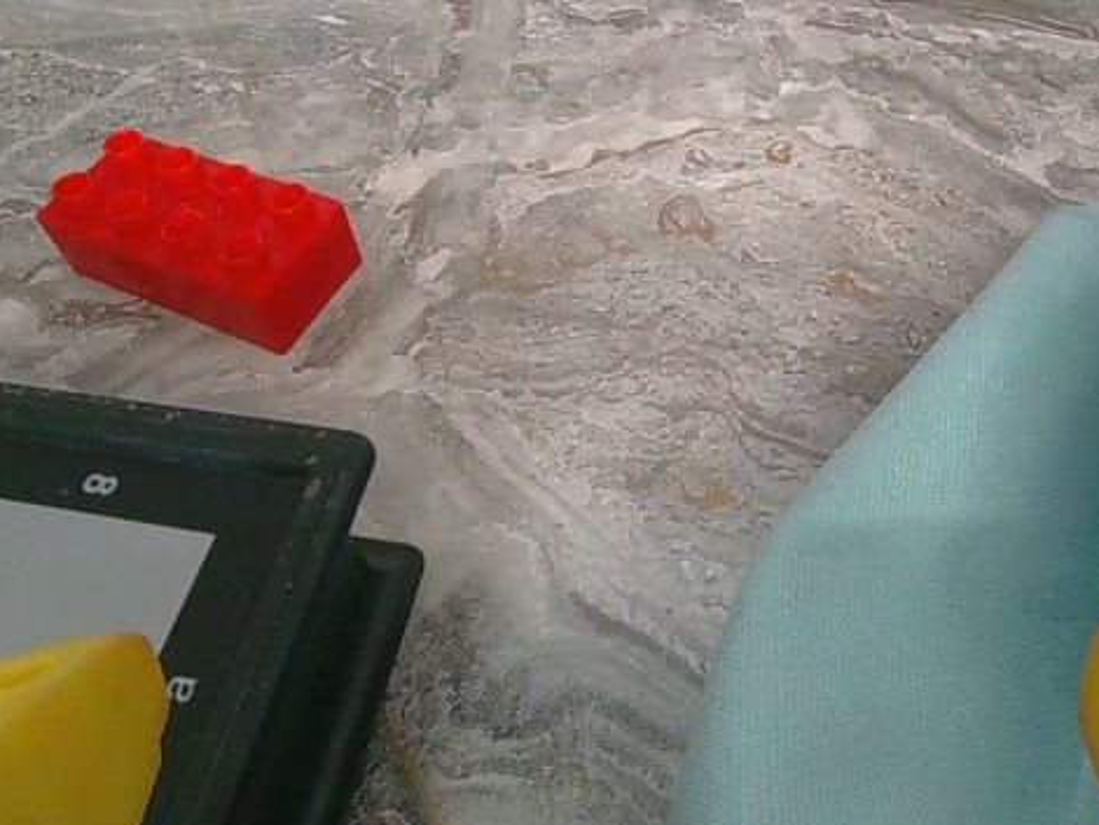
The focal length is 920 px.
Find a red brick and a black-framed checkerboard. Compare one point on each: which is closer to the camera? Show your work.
Red brick: at (197, 232), depth ≈ 19.8 cm
Black-framed checkerboard: at (57, 573), depth ≈ 12.7 cm
Comparison: 12.7 < 19.8
Closer: black-framed checkerboard
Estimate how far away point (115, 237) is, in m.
0.200
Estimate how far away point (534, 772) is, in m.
0.146
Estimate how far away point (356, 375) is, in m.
0.197
